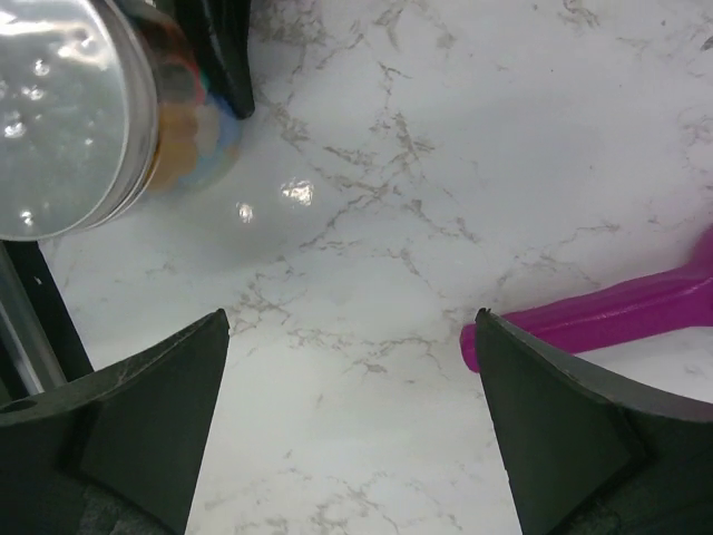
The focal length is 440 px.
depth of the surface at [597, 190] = 8.5 inches
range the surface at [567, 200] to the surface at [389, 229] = 3.6 inches
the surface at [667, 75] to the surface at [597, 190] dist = 2.3 inches
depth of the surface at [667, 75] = 7.9 inches
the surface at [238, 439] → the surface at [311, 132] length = 7.6 inches
